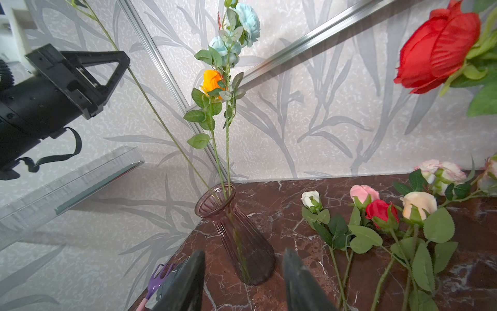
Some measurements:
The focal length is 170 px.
Question: How far away along the pointing direction is the brown vase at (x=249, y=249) from the gripper fingertips, in m? Use a full sentence.
Answer: The gripper's remaining advance to be level with the brown vase is 0.192 m.

Question: How would the gripper need to translate, in its own coordinates, for its tips to touch the blue rose at (x=247, y=15), in m? Use a full sentence.
Answer: I can touch the blue rose at (x=247, y=15) with my fingertips by moving 0.015 m to the right, 0.163 m up and 0.352 m forward.

Question: How far should the fingers shift up or down, in the wrist frame, to be in line with the thin green stem at (x=342, y=295), in m? Use a full sentence.
Answer: Aligning the fingers with the thin green stem at (x=342, y=295), as seen in the wrist camera, takes a vertical move of 0.255 m down.

